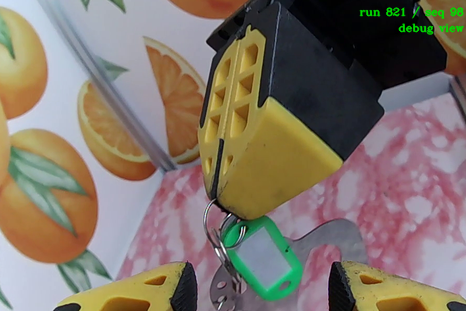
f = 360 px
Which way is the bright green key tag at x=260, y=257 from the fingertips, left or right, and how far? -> 0.006 meters right
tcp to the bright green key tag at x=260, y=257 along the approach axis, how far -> 0.019 meters
